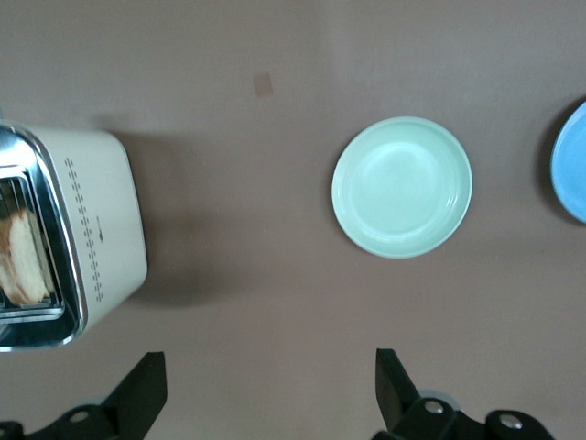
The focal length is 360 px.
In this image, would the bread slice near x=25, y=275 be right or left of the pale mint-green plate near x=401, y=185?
left

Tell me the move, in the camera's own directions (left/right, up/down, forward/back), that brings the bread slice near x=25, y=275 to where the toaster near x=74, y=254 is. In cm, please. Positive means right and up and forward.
(3.7, 2.0, 2.3)

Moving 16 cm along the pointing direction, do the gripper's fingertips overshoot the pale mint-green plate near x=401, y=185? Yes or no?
no

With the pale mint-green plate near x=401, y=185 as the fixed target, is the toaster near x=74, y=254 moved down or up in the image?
up

